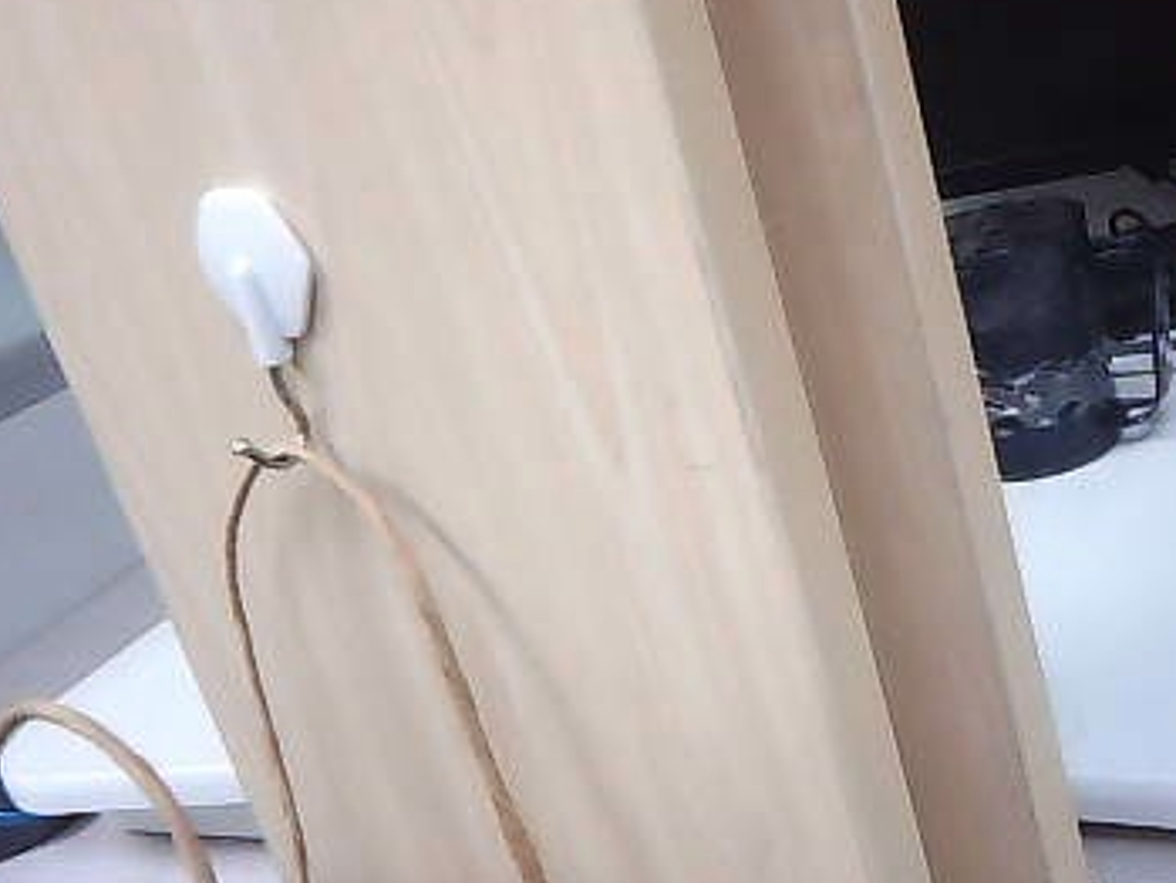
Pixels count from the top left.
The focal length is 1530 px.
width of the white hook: 0.031 m
